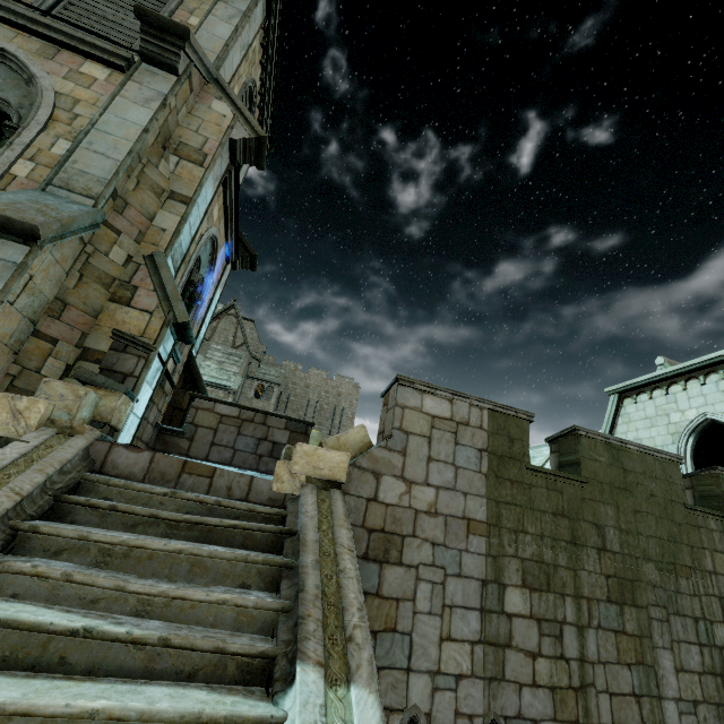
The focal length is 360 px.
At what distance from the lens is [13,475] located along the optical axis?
10.2ft

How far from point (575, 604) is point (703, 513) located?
328 centimetres

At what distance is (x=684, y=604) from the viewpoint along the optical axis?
5398 millimetres

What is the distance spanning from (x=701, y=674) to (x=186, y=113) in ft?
42.4

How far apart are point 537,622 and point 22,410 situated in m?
6.48

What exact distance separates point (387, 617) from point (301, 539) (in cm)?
165

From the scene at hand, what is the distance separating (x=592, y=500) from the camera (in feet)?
18.2

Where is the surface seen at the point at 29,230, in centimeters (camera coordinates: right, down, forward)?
(-397, -158, 433)

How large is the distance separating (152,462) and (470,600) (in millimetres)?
4111

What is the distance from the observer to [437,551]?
457 cm

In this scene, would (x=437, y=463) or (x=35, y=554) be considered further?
(x=437, y=463)

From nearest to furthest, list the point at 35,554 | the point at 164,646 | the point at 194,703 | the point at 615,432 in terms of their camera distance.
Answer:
the point at 194,703 → the point at 164,646 → the point at 35,554 → the point at 615,432

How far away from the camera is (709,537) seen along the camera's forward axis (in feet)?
19.7

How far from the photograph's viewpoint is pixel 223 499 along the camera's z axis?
3967mm

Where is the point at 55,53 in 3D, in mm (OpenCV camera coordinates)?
(-5290, -5329, 6258)

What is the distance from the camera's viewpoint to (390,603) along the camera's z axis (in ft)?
13.8

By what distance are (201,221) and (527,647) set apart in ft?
29.3

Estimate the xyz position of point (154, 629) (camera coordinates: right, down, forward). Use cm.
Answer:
(-139, 179, 243)

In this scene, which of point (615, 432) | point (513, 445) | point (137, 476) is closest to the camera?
point (137, 476)

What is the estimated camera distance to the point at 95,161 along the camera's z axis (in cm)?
572

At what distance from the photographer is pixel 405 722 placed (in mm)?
3809

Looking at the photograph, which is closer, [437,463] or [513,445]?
[437,463]

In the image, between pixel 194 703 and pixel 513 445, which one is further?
pixel 513 445
